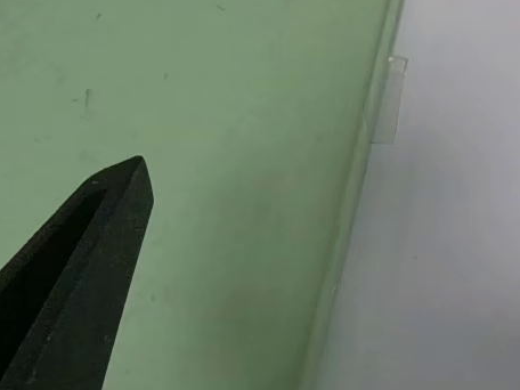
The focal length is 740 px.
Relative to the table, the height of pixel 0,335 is 5 in.
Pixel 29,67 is 0 in above the table.
